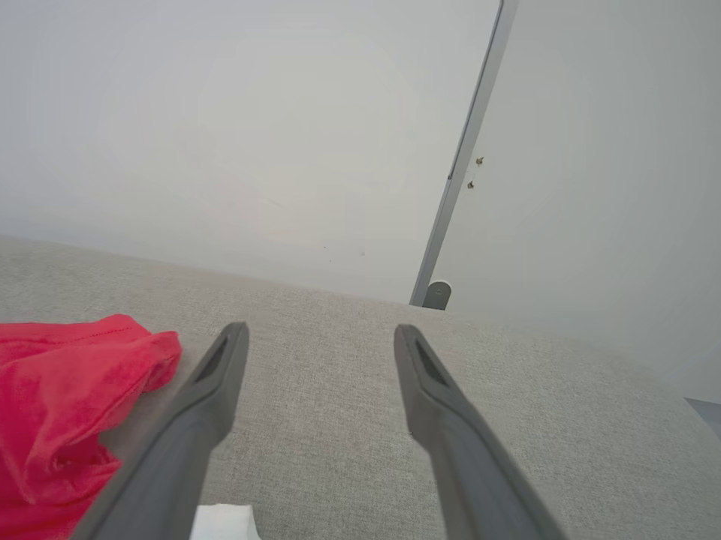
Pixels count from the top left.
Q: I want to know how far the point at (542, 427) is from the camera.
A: 11.7 in
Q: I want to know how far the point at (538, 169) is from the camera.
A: 22.6 in
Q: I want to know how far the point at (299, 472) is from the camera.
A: 8.6 in
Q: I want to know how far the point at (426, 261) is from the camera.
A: 24.7 in
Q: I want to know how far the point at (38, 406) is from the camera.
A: 6.3 in
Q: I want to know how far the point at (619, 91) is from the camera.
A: 20.5 in
